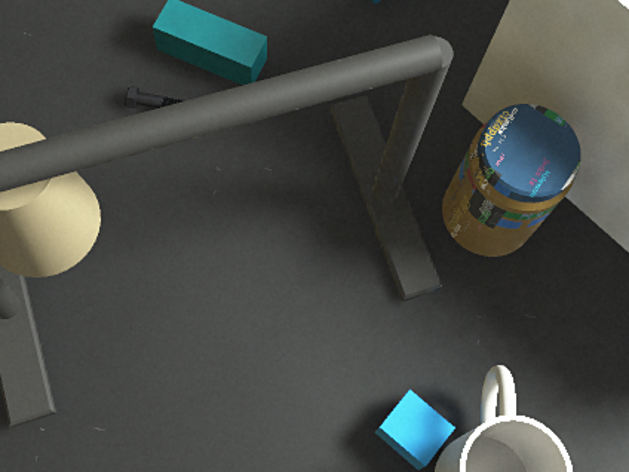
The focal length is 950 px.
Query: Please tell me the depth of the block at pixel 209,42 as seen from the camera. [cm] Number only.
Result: 70.8
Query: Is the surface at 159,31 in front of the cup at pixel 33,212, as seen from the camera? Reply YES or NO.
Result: NO
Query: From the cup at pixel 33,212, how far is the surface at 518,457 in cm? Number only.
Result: 36.5
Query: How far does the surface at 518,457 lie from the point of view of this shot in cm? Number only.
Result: 65.7
